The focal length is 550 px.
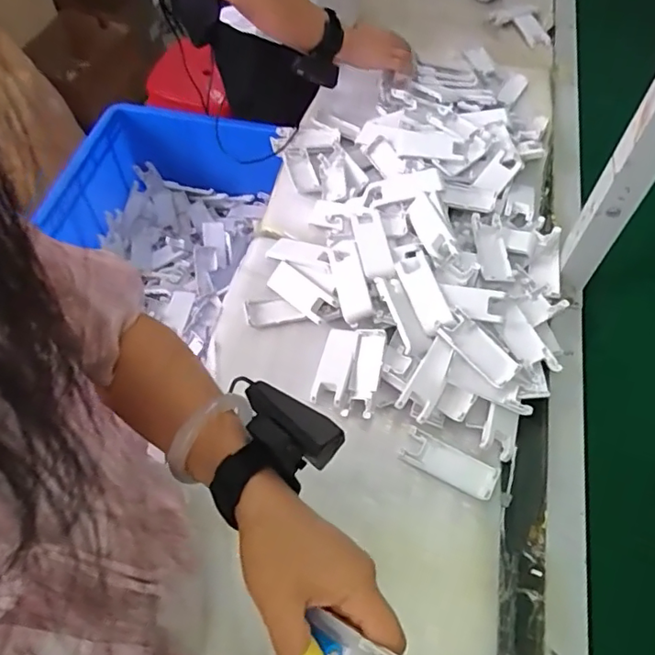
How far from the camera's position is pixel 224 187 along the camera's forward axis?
3.500ft

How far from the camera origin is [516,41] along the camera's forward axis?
3.377 feet

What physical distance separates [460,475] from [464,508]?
3.5cm

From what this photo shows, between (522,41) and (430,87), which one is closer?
(430,87)

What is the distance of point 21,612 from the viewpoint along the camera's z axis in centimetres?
25.7

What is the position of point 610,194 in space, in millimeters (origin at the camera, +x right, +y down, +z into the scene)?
(310, -145, 599)

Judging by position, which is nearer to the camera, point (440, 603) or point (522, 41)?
point (440, 603)

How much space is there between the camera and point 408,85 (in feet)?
2.993

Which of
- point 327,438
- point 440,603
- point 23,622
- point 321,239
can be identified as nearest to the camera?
point 23,622

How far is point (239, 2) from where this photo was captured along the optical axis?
83.7cm

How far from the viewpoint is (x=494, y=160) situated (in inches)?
30.72

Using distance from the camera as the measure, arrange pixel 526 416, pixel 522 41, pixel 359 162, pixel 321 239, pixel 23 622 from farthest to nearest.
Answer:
1. pixel 522 41
2. pixel 359 162
3. pixel 321 239
4. pixel 526 416
5. pixel 23 622

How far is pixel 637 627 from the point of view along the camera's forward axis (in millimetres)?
699

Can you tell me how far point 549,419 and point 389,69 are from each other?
0.597 metres

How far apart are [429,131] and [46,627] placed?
0.765 m

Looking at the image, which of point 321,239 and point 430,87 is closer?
point 321,239

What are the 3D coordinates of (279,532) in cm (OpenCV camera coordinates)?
(-2.9, 12.2, 32.5)

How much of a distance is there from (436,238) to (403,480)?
0.953 feet

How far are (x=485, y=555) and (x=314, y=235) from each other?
0.441 metres

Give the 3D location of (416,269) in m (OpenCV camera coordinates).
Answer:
(0.108, -0.070, 0.660)

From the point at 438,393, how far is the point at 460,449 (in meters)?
0.065

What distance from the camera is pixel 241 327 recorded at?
0.714 metres

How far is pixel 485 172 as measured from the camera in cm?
77.5
